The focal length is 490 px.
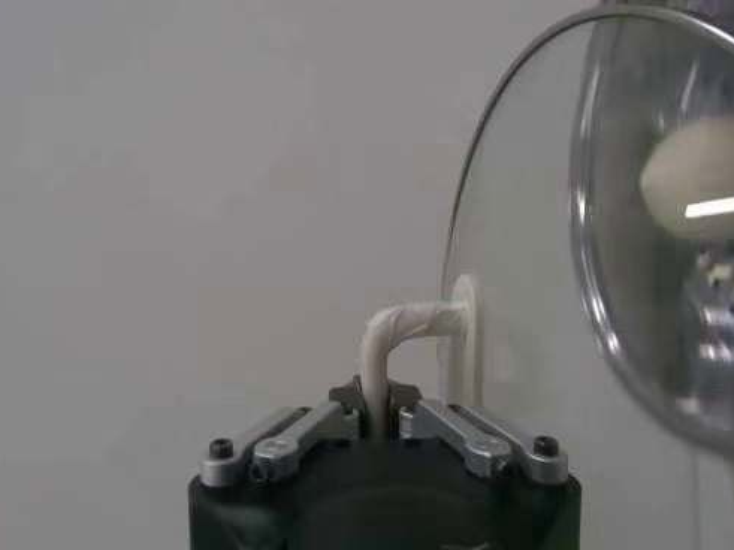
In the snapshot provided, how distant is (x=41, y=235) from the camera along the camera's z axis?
0.517m

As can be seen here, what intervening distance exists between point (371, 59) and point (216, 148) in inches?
7.78

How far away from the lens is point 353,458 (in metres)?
0.163

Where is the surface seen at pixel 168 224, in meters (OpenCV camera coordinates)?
(-0.216, -0.054, 0.522)

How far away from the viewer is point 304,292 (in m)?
0.532

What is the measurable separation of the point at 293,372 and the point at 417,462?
1.261ft

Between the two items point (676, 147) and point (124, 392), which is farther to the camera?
point (124, 392)

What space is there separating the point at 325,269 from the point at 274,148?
0.143 meters

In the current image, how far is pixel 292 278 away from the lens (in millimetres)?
531

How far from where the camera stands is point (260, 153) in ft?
1.744

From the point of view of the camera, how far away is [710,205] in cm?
28.4

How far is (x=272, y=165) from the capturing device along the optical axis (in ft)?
1.746

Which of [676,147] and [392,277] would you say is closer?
[676,147]

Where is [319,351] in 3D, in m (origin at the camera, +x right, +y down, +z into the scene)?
(-0.053, 0.083, 0.532)

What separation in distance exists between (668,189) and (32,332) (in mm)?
595

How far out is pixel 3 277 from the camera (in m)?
0.514
